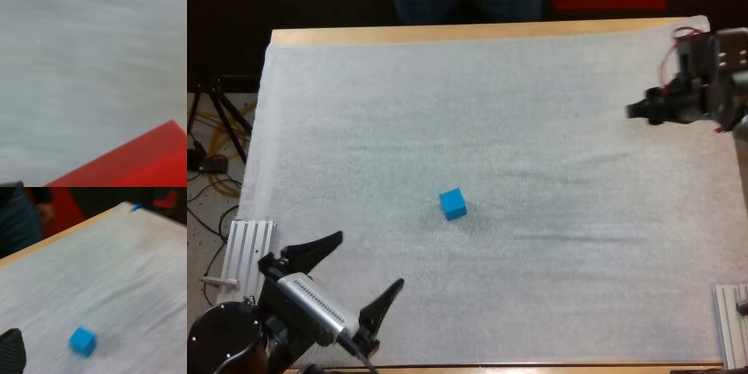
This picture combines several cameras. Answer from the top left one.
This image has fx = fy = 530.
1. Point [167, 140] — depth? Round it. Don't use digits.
Eleven centimetres
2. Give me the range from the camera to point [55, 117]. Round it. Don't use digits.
Thirty-one centimetres
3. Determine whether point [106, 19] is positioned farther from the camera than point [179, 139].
Yes
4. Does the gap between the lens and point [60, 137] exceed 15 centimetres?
Yes
